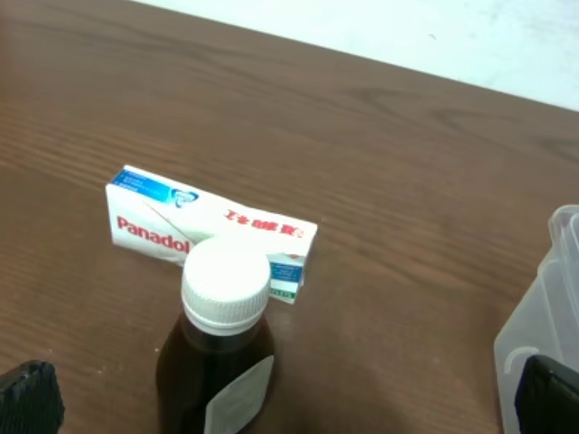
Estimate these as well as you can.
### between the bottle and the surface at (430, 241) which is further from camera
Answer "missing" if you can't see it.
the surface at (430, 241)

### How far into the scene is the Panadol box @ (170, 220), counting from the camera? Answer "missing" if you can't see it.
27.5 cm

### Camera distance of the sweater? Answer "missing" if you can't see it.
missing

